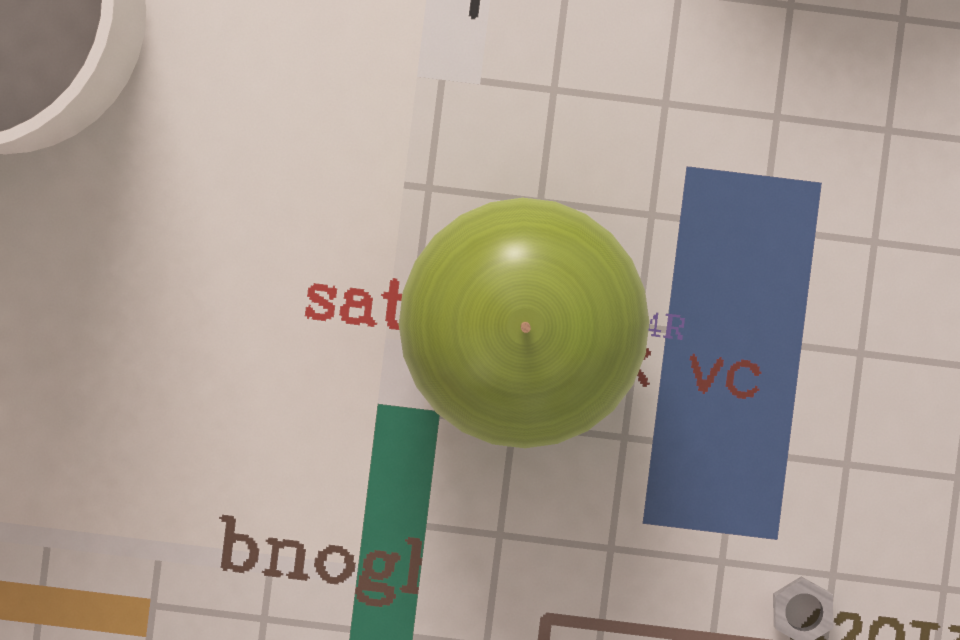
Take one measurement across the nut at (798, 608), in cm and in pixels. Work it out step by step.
Physical size ≈ 1.6 cm
Opposite edges: (773, 608), (832, 608)
Apparent size = 832 − 773 = 59 px
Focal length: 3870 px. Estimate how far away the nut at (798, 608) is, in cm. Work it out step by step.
Distance from the camera = focal length × physical size / apparent size = 3870 × 1.6 / 59 = 104.9 cm
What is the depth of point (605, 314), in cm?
102.5
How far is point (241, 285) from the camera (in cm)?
108.2
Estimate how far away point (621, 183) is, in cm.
108.1
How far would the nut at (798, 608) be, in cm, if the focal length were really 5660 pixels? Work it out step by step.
Distance from the camera = focal length × physical size / apparent size = 5660 × 1.6 / 59 = 153.5 cm
